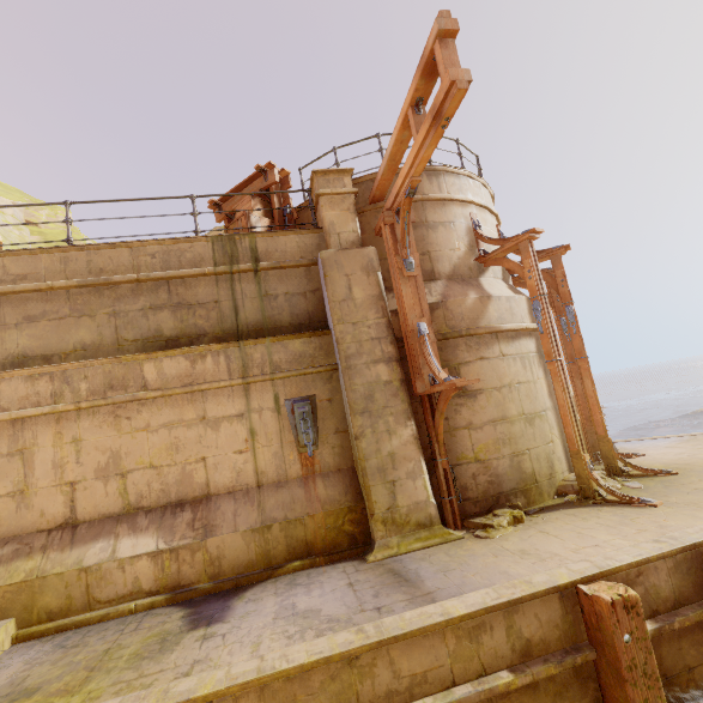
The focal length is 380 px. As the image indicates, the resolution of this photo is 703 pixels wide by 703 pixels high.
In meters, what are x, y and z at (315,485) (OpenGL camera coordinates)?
(-0.60, -2.27, -6.41)

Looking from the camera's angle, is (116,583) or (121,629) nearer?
(121,629)

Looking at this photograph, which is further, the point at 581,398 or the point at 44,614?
the point at 581,398

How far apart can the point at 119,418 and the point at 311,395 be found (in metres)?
3.13

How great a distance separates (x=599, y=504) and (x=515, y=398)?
217 cm

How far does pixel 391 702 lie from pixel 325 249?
22.3ft

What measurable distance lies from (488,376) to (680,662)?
14.4 ft

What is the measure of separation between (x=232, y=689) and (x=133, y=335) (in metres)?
5.41

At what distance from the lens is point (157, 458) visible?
619 centimetres

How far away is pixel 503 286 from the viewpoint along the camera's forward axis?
8.14 metres

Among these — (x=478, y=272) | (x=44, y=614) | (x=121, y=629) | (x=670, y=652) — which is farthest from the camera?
(x=478, y=272)

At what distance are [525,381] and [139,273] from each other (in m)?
7.45

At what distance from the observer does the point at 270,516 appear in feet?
19.6

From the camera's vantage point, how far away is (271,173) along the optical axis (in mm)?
8720

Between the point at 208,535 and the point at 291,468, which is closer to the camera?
the point at 208,535

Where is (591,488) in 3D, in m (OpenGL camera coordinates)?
(4.16, -2.37, -6.55)

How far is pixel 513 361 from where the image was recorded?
24.3 feet

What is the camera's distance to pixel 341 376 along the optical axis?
22.1 feet

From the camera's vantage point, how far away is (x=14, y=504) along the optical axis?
5.73 meters

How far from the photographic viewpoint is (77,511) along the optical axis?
5850 mm

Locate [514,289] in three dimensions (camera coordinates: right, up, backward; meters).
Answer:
(3.55, 1.35, -8.36)

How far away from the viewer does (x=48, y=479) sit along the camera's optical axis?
19.3 feet

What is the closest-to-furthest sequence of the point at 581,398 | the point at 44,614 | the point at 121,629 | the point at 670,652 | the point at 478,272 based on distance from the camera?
1. the point at 670,652
2. the point at 121,629
3. the point at 44,614
4. the point at 478,272
5. the point at 581,398
